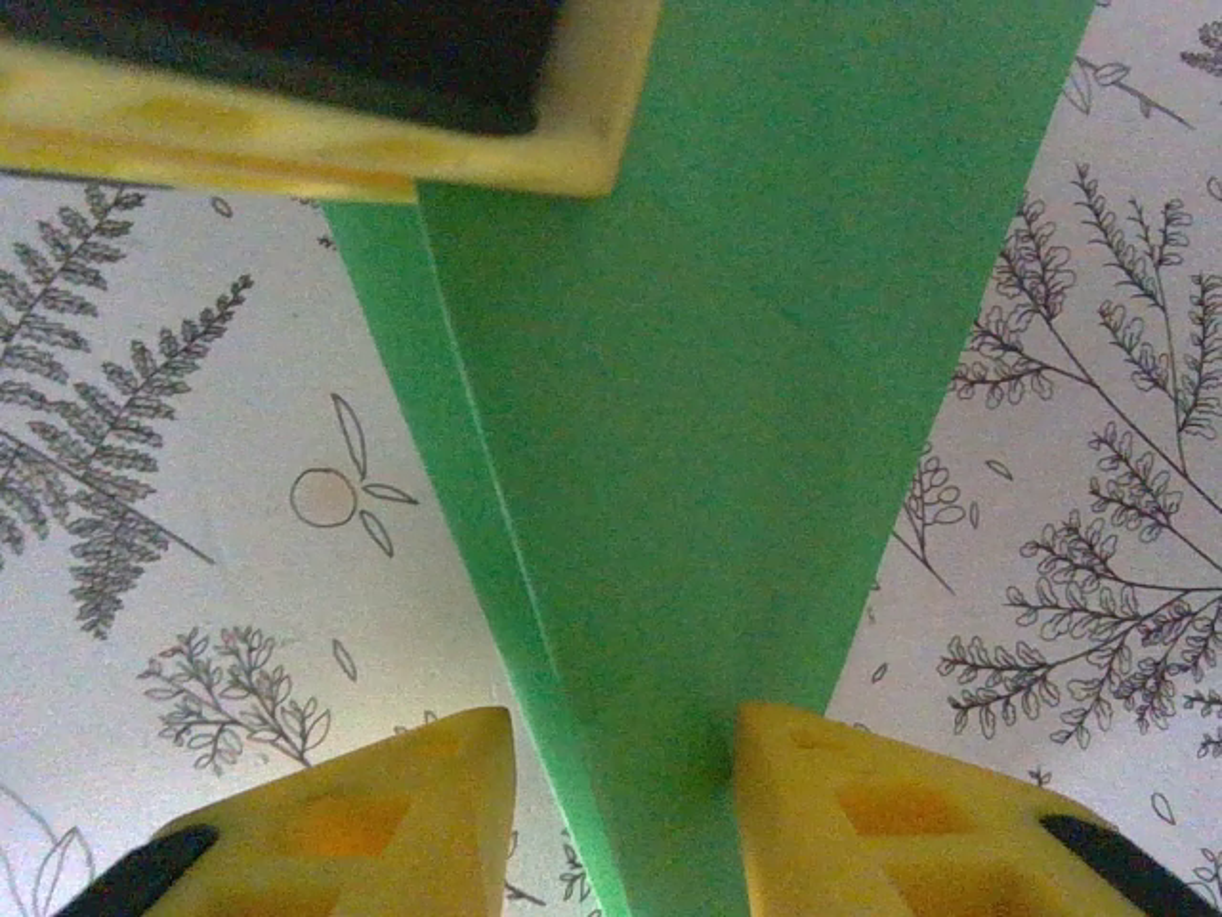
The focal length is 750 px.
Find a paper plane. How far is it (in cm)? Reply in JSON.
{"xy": [745, 421], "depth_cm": 8.9}
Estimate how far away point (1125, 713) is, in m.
0.113
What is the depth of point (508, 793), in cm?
8.8
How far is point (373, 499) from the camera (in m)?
0.099
